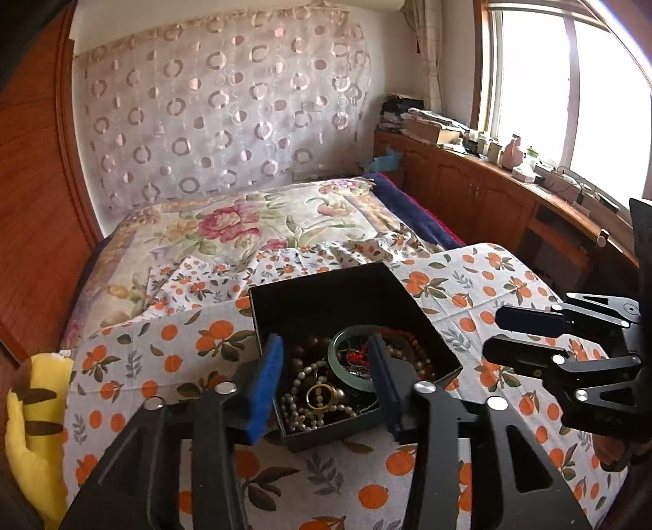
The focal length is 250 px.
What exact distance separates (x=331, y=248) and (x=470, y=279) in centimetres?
55.2

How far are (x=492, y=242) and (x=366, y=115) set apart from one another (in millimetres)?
1454

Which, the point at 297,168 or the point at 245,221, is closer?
the point at 245,221

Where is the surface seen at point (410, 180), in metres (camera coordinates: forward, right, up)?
(1.715, 0.643, 0.731)

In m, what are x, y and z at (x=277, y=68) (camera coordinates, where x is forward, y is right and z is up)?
(1.337, -0.353, 1.526)

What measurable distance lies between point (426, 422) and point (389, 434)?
0.129 meters

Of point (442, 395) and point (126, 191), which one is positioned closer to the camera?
point (442, 395)

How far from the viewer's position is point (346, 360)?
0.190 meters

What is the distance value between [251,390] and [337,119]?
212.4cm

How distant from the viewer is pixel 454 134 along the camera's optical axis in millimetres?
1362

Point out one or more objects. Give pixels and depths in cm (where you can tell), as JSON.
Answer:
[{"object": "floral quilt", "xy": [245, 228], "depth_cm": 92.9}, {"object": "wooden cabinet", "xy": [469, 192], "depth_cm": 126.5}, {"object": "gold ring", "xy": [310, 398]}, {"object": "yellow plush toy", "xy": [33, 408]}, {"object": "green bangle", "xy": [332, 351]}, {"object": "black open box", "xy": [322, 294], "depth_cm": 22.7}]

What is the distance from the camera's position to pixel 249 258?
769 mm

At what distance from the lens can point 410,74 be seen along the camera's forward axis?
1.618m

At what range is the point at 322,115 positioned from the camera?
169.0 cm

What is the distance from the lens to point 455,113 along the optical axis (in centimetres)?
148.7

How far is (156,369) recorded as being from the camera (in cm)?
19.5

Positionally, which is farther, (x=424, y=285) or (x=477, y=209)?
(x=477, y=209)

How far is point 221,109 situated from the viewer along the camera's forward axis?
140.5cm
